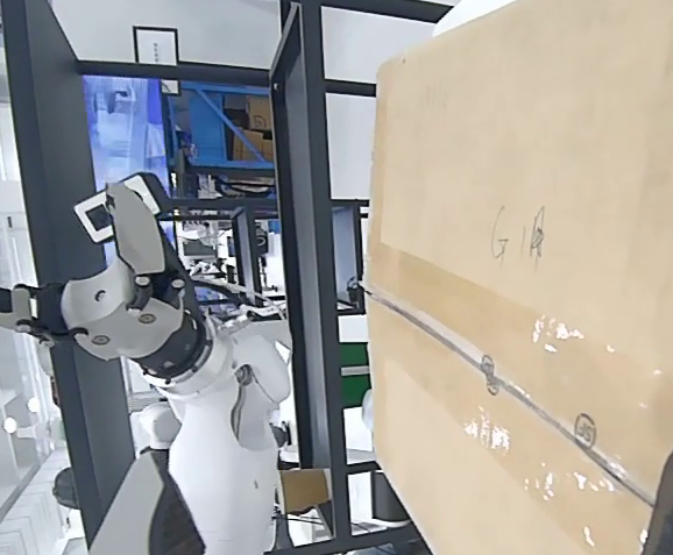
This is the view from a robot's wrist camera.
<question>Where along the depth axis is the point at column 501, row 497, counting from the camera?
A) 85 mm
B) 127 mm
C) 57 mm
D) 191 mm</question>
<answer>D) 191 mm</answer>
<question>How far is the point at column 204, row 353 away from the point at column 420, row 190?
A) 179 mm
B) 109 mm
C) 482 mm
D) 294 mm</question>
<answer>D) 294 mm</answer>
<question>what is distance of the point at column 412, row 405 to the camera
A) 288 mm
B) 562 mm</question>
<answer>A) 288 mm</answer>
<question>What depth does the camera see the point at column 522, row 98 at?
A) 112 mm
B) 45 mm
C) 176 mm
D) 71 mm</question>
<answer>C) 176 mm</answer>
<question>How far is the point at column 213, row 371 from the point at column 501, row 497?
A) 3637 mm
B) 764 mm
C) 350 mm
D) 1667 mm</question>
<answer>C) 350 mm</answer>
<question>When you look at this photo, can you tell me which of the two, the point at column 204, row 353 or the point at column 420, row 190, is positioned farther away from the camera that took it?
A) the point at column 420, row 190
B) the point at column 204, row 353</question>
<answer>B) the point at column 204, row 353</answer>
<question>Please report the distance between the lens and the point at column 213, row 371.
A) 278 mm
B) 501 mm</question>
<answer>B) 501 mm</answer>
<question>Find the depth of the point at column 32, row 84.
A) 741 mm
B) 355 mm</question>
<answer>A) 741 mm</answer>
